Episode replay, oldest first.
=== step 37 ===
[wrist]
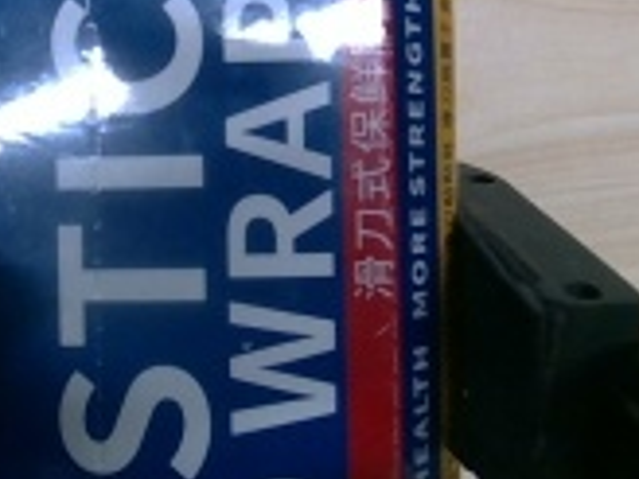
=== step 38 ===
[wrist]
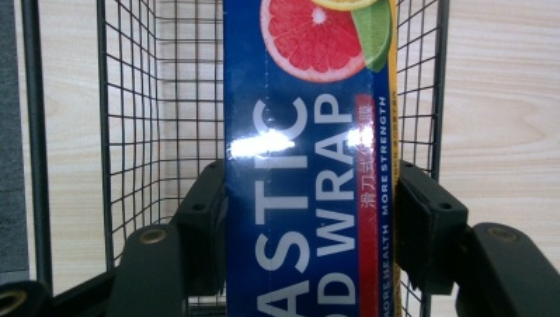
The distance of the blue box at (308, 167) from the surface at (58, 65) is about 8in.
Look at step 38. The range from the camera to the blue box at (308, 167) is 3in.
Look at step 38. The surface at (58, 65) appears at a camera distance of 8in.
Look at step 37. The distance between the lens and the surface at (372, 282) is 3in.
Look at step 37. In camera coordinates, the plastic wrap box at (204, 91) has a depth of 3in.
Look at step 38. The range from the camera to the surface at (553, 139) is 9in.
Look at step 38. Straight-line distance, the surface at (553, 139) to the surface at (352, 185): 10in.
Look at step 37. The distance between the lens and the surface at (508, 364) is 3in.
